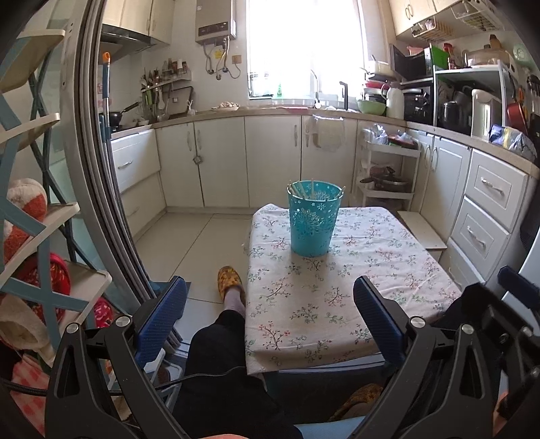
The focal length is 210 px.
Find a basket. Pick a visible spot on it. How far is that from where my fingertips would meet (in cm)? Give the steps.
Where the fingertips would meet: pixel (268, 273), depth ≈ 13.1 cm
Basket: pixel (312, 218), depth ≈ 44.0 cm
Forward = object depth - fingertip depth = 44.0 - 13.1 = 30.9 cm
Right of the fingertips ≈ 9.4 cm
Down from the fingertips ≈ -3.6 cm
Distance = √(forward² + right² + down²) = √(30.9² + 9.4² + (-3.6)²) = 32.5 cm
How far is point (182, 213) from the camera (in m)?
1.656
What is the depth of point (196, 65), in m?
1.458
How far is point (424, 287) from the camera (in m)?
0.356
